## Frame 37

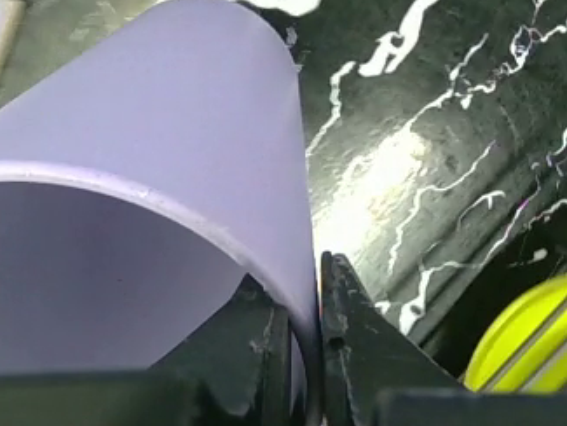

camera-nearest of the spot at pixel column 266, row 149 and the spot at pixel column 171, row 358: the spot at pixel column 171, row 358
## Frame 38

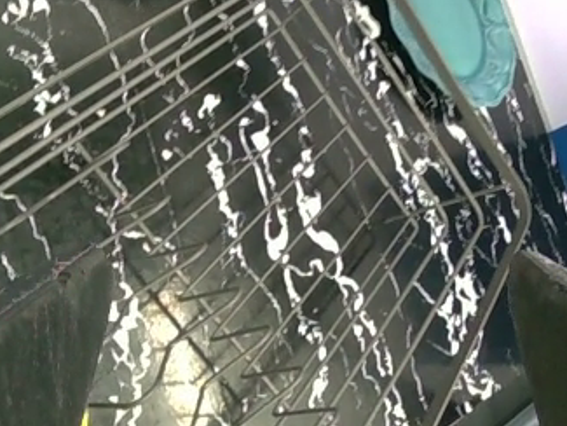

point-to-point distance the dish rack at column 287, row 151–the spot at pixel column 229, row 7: 0.114m
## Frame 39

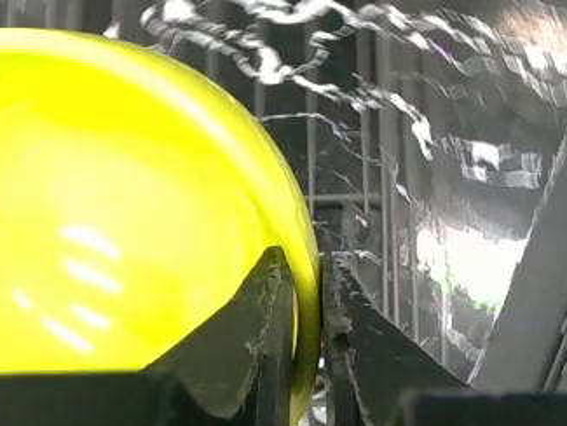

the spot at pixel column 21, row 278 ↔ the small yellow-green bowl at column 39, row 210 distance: 0.019m
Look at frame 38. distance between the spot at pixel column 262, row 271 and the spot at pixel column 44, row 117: 0.172m
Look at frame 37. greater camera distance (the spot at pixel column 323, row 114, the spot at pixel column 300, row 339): the spot at pixel column 323, row 114
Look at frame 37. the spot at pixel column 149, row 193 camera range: 0.100m
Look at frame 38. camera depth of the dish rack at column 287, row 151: 0.506m
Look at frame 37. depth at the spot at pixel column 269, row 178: 0.131m
